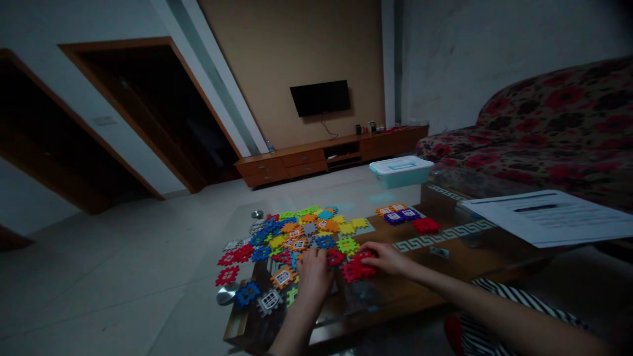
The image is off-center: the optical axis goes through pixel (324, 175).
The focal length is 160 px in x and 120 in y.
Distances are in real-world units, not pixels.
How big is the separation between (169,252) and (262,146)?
162.3cm

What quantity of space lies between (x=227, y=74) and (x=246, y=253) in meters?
2.14

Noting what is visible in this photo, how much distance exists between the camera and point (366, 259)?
0.35m

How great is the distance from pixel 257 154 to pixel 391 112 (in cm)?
216.4

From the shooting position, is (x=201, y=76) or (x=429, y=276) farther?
(x=201, y=76)

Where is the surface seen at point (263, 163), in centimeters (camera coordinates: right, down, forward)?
(-72.9, -18.7, 186.2)

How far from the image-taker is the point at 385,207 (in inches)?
23.56

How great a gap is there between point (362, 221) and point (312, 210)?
0.688 ft

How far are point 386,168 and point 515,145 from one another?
1111mm

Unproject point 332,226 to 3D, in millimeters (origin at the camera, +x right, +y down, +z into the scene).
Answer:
(26, 234, 533)

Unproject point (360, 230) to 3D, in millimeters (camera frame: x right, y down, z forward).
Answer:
(117, 240, 513)

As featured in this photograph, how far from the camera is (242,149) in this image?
209.4 centimetres

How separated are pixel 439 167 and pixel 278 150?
1.87 m

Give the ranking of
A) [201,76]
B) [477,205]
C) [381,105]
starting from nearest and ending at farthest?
[477,205], [201,76], [381,105]

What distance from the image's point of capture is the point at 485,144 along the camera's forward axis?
120.4 centimetres

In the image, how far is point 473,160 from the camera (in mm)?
1013

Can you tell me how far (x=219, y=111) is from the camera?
68.39 inches

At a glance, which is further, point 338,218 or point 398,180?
point 398,180

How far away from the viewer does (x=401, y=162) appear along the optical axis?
0.78 m

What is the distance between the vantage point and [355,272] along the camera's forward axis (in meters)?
0.36

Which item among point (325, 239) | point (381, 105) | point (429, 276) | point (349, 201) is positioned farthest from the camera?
point (381, 105)

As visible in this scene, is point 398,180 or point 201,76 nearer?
point 398,180

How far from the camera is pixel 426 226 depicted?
1.490 ft
